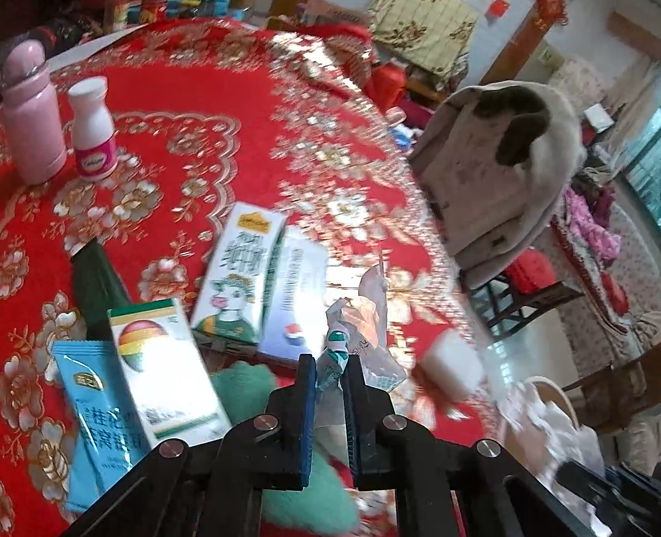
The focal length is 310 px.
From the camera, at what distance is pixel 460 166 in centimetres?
84.3

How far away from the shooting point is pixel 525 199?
0.58m

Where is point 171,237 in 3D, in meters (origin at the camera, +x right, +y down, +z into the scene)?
(-0.141, -0.029, 0.247)

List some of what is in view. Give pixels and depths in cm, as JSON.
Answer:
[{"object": "crumpled plastic wrapper", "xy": [366, 325], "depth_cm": 13.2}]

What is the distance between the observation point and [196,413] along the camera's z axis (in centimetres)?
14.5

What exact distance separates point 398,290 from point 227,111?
1.143 feet

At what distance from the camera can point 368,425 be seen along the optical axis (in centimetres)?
7.5

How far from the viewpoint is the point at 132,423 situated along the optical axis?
13.8 cm

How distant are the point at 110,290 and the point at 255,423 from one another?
6.72 inches

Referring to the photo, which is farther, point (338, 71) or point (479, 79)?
point (479, 79)

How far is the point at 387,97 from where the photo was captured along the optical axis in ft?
3.46

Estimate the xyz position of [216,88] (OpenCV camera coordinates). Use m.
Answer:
(-0.190, -0.309, 0.429)

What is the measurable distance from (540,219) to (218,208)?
683 mm

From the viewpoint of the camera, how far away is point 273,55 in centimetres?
53.0

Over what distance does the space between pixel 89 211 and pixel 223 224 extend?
5.62 inches

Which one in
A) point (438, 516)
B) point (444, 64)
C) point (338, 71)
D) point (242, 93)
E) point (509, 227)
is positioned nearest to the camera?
point (438, 516)

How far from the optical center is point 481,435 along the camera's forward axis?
240 millimetres

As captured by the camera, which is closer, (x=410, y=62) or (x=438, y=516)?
(x=438, y=516)
